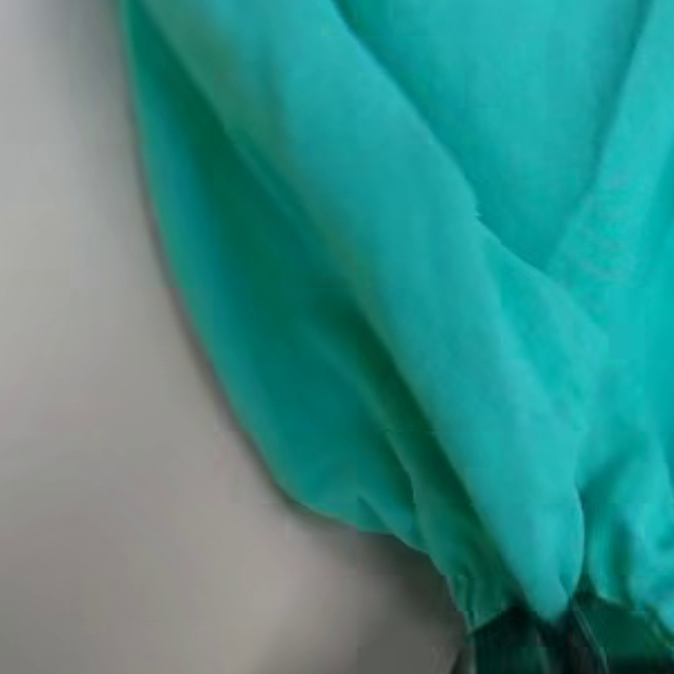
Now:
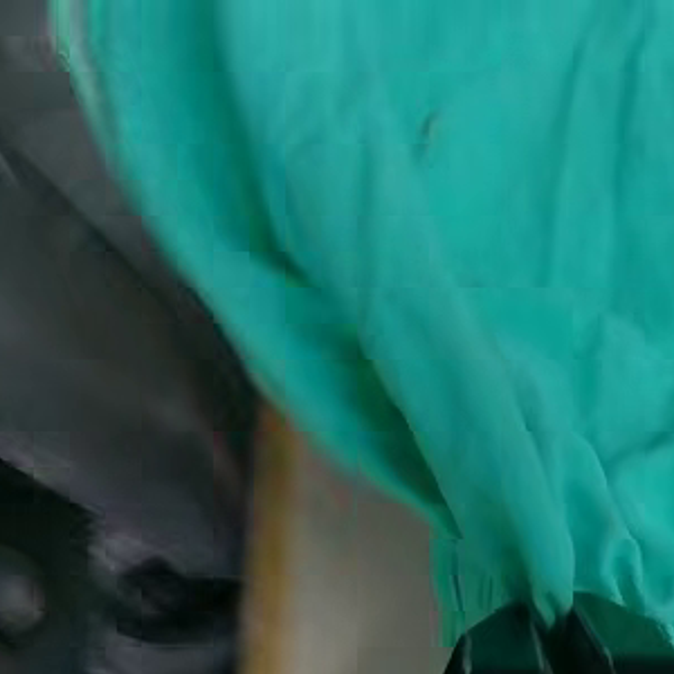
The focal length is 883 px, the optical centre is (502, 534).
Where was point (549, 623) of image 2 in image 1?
on the gripper
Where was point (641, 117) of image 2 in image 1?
out of view
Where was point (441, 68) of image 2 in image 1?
out of view
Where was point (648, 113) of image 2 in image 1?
out of view
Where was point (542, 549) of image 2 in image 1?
moved
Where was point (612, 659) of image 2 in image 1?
on the gripper
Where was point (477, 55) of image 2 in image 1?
out of view
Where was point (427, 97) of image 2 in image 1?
out of view
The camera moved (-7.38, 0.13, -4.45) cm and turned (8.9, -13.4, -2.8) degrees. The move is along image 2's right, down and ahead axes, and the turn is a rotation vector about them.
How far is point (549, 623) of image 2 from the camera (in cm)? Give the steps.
Same point in image 1: it moves with the camera, so can't triangulate
Depth by eye ≈ 8.9 cm
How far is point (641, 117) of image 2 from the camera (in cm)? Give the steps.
Same point in image 1: out of view, so can't triangulate
Depth by eye ≈ 13.7 cm
